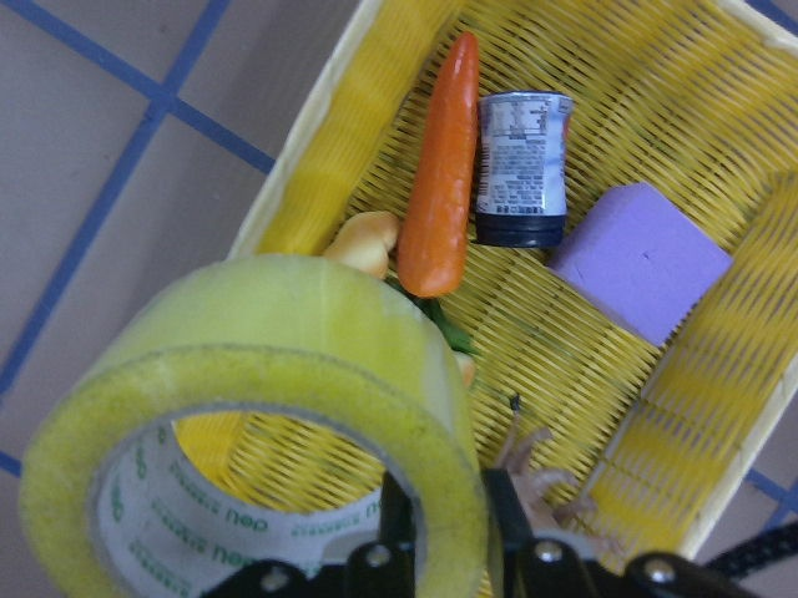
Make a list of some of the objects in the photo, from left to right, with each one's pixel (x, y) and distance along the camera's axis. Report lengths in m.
- orange carrot: [433, 239]; 0.303 m
- small can: [521, 201]; 0.292 m
- beige toy figure: [531, 486]; 0.349 m
- purple foam block: [635, 256]; 0.290 m
- yellow woven basket: [692, 100]; 0.325 m

